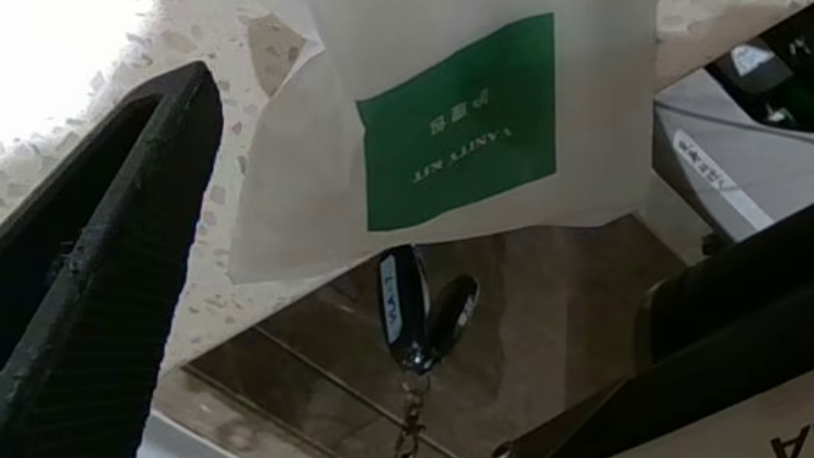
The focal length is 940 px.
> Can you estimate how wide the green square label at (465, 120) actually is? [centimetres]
I'd put it at 2.8 cm.
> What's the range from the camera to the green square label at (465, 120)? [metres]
Roughly 0.127 m from the viewpoint.
